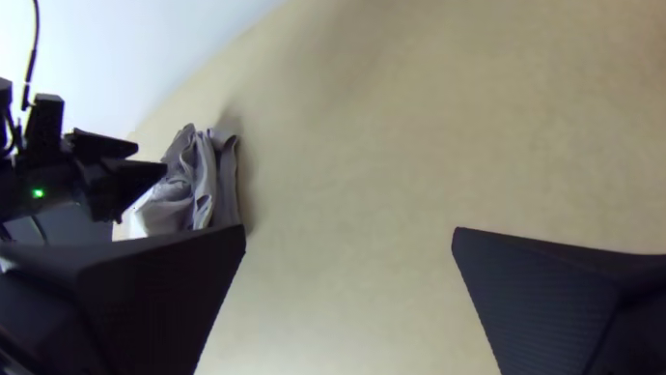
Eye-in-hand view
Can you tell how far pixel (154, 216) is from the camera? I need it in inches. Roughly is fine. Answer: Approx. 15 inches
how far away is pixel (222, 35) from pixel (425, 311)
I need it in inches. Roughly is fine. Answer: Approx. 22 inches
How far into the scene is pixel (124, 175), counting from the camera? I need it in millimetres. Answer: Approx. 291 millimetres
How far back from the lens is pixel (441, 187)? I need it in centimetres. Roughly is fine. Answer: Approx. 25 centimetres
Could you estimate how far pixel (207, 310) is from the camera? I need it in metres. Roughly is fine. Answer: Approx. 0.08 metres
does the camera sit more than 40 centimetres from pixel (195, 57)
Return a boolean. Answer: True
